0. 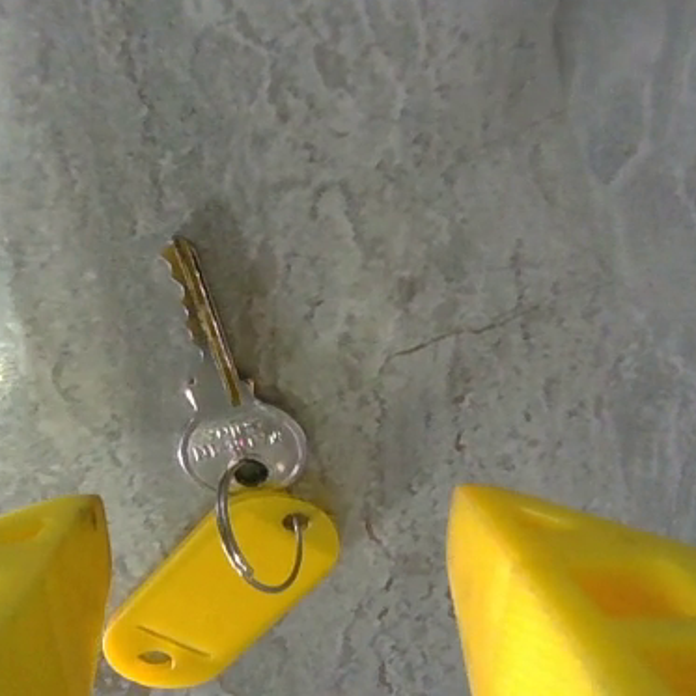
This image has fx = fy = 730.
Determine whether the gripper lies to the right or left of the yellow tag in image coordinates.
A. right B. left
A.
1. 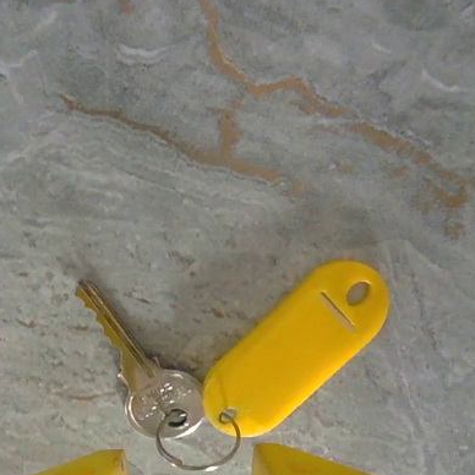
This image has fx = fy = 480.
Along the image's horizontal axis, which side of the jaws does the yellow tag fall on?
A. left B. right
B.
